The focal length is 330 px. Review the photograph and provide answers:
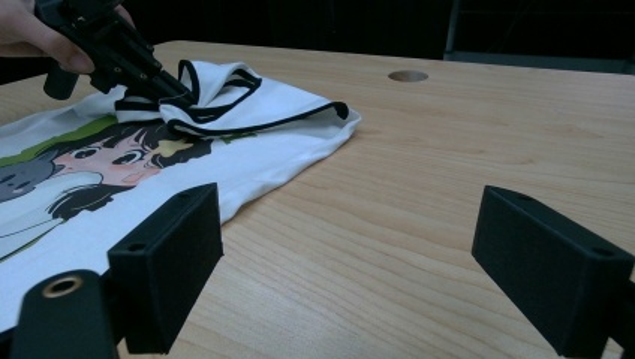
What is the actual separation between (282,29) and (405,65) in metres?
1.156

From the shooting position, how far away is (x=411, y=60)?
475 mm

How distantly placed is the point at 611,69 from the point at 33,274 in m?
1.936

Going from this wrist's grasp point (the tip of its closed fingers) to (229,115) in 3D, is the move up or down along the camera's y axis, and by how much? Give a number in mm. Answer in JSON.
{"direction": "up", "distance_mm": 67}

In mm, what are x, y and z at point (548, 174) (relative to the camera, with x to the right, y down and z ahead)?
(159, -3, 221)

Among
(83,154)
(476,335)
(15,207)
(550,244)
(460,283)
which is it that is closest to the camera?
(550,244)

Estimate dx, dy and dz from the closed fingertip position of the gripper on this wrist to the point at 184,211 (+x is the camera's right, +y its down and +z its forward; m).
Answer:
(-0.041, 0.001, -0.033)

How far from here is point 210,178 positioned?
236mm

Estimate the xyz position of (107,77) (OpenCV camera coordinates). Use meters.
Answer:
(-0.198, -0.096, 0.304)

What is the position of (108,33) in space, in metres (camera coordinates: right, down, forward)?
(-0.195, -0.136, 0.301)

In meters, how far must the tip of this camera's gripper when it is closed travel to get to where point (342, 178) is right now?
0.119

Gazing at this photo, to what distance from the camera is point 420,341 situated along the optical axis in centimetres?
13.1

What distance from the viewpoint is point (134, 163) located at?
0.259m

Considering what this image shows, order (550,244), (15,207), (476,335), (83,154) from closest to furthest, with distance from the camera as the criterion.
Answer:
(550,244), (476,335), (15,207), (83,154)

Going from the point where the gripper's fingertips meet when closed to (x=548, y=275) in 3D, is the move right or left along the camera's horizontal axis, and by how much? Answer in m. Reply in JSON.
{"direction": "right", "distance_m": 0.044}

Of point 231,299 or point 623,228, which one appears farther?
point 623,228

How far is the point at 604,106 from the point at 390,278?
29.9 centimetres

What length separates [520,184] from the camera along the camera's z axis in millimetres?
213

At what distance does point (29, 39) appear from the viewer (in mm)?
271

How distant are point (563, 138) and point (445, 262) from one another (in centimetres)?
18.0

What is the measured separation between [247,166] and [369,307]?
14.3cm

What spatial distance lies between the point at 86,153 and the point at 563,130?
0.406 metres

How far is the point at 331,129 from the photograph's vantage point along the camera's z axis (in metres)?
0.285

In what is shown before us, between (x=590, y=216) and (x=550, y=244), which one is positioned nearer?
(x=550, y=244)

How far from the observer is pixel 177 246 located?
73mm

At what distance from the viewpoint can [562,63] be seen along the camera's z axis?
148.4 centimetres

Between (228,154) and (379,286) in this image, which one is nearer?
(379,286)
